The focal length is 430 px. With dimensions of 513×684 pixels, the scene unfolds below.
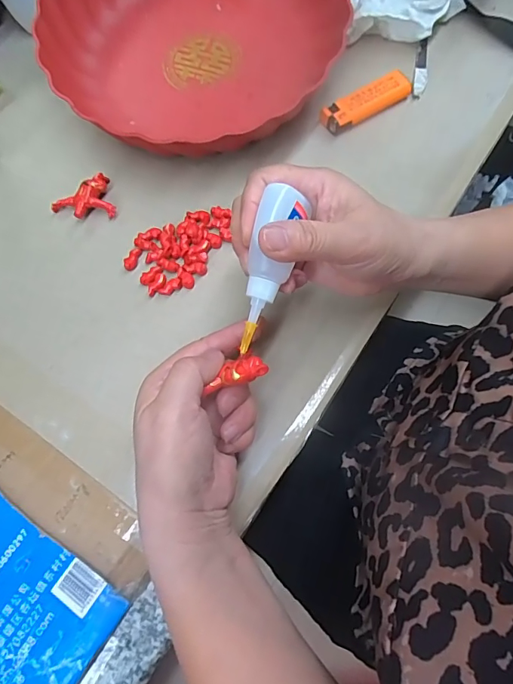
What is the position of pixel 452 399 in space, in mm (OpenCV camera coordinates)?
(109, 32, 240)

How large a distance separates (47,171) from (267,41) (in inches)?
8.79

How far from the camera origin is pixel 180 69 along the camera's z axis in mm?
384

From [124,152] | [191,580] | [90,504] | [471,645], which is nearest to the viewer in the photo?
[471,645]

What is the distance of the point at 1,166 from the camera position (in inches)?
14.29

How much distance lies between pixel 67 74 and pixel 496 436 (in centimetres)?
42.0

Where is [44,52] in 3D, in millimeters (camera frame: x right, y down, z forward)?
(-168, -229, 342)

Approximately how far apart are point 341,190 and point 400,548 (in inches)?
7.56

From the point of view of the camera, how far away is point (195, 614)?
21.9 centimetres

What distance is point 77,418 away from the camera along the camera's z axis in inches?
11.78

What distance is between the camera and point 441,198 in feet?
1.15

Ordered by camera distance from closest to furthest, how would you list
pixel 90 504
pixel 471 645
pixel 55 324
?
pixel 471 645
pixel 90 504
pixel 55 324

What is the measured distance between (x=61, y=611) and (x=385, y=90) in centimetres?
44.9

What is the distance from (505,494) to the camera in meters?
0.18

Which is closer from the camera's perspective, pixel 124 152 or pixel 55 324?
pixel 55 324

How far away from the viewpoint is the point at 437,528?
0.677ft

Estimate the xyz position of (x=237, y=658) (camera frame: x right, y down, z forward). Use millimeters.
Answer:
(-10, 160, 217)

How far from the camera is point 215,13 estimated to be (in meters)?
0.40

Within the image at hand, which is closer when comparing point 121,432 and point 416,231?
point 416,231

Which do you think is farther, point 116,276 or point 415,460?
point 116,276

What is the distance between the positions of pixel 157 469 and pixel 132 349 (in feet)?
0.39

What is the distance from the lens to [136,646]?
266 millimetres

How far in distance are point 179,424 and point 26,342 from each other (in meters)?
0.17
